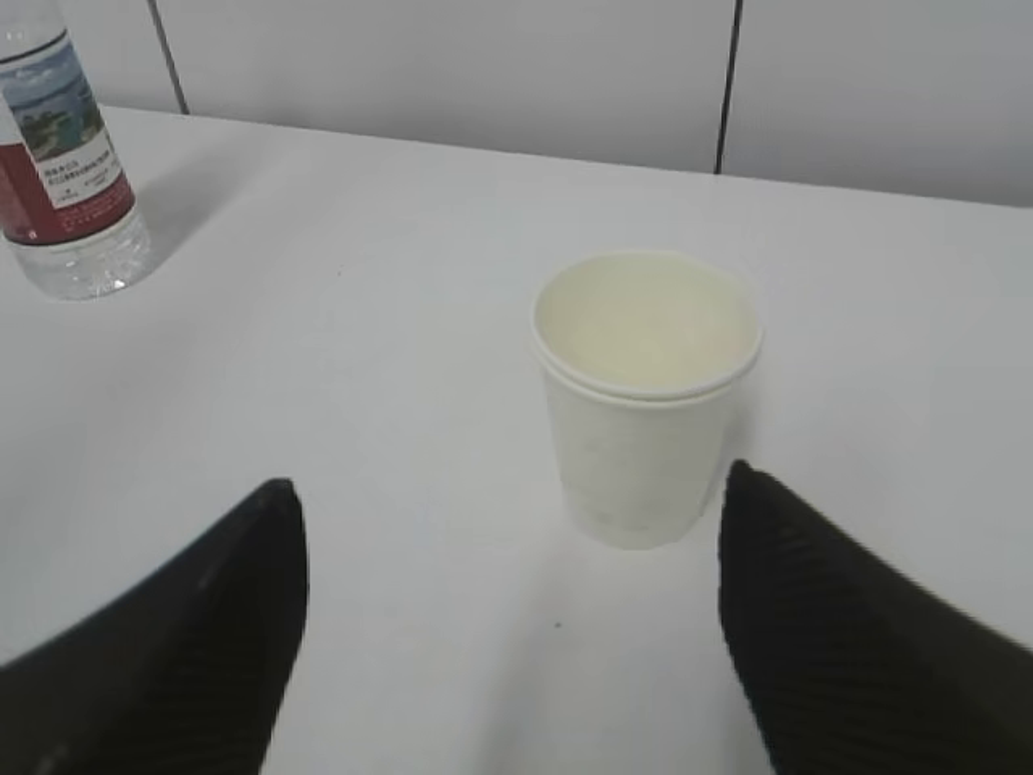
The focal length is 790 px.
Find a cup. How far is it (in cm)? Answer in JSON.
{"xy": [646, 396], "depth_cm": 22.6}
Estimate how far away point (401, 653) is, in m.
0.257
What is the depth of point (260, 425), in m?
0.343
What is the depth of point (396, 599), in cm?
27.3
